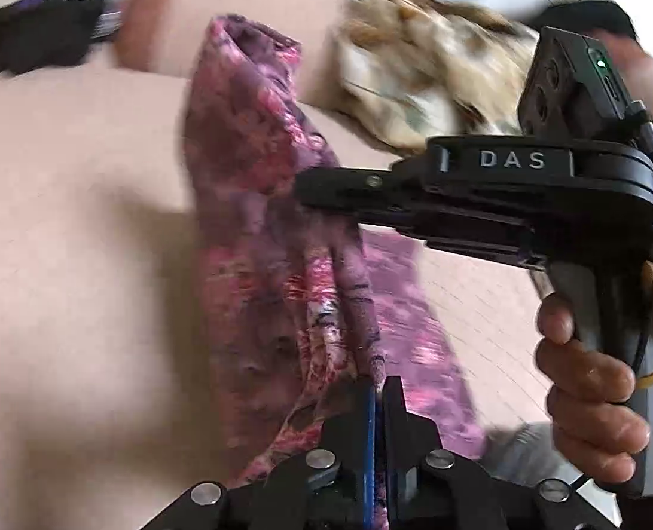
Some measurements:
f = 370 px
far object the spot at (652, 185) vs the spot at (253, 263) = spot at (253, 263)
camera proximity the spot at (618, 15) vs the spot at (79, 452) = spot at (79, 452)
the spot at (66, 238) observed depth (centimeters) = 30.8
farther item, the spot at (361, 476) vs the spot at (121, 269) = spot at (121, 269)
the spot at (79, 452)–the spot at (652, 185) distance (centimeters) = 36.1
